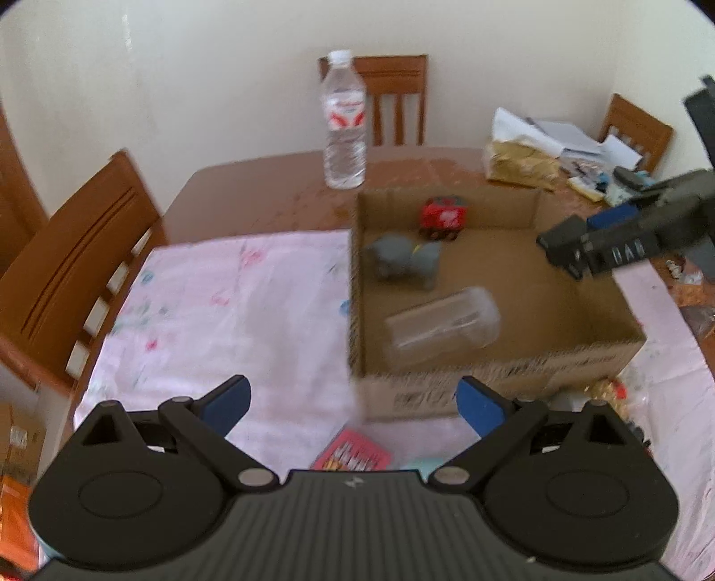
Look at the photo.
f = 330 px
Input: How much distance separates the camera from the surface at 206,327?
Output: 0.328 meters
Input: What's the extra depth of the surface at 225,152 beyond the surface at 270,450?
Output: 0.964 meters
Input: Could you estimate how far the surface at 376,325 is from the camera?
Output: 0.306 meters
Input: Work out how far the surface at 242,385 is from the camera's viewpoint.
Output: 0.129 meters
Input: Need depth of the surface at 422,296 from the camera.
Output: 0.328 meters
